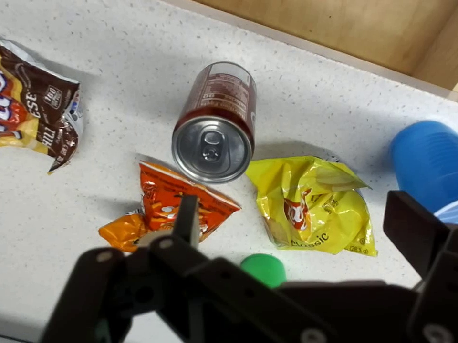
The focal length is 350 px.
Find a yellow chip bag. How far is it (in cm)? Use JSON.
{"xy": [311, 204], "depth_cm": 35.0}
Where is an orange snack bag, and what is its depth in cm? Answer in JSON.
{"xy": [165, 186], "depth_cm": 35.1}
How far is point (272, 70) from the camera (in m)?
0.302
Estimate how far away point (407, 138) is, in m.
0.313
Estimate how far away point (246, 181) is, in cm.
37.4
